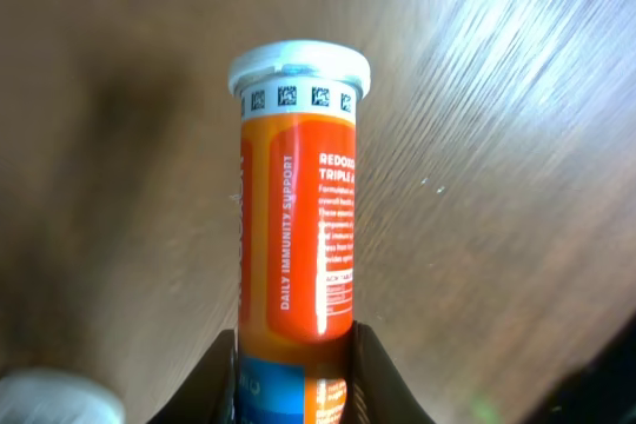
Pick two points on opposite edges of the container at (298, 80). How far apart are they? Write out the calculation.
Actual span ~ 2.4 cm
Opposite edges: (240, 232), (352, 232)
Span in pixels = 352 - 240 = 112 px
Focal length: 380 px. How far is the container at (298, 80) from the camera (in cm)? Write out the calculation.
Distance = focal length * actual span / span in pixels = 380 * 2.4 / 112 = 8.1 cm
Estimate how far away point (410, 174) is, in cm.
17.0
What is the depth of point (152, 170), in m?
0.151
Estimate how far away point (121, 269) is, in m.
0.166
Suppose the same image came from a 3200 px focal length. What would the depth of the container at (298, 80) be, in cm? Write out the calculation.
Distance = focal length * actual span / span in pixels = 3200 * 2.4 / 112 = 68.6 cm
